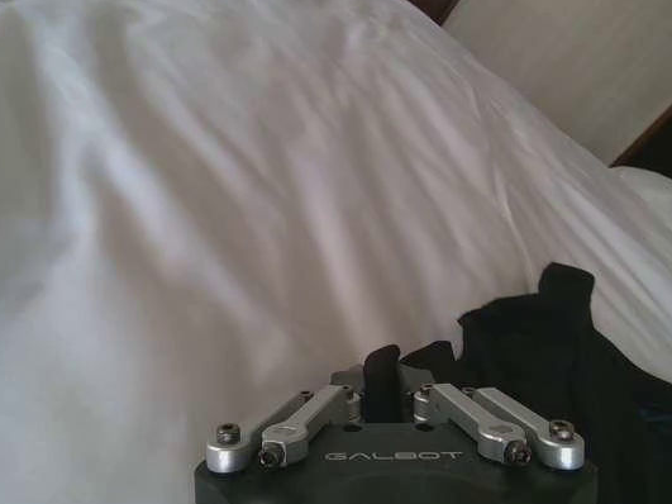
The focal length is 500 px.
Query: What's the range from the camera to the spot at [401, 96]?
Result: 604 millimeters
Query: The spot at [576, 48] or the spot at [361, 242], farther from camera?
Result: the spot at [576, 48]
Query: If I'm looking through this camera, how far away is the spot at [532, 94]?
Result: 3169 millimeters
